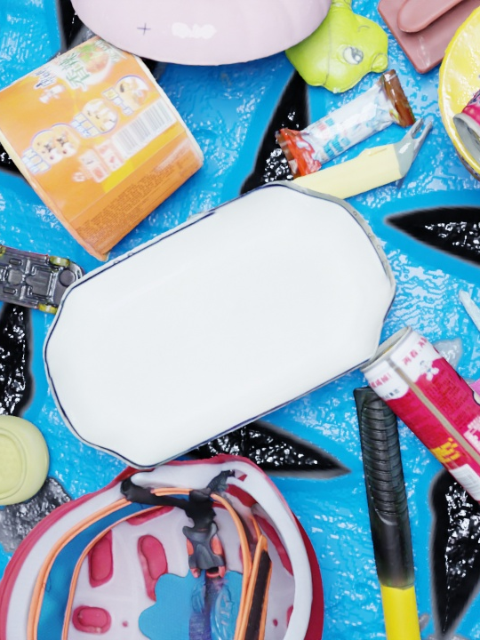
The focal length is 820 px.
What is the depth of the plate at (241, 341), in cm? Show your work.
Edge pixels: (57, 407), (381, 245)
True span ≈ 27.2 cm
Apparent span = sqrt((381 - 57)^2 + (407 - 245)^2) = 362 px
Depth = focal length * true span / apparent span = 820 * 27.2 / 362 = 61.6 cm
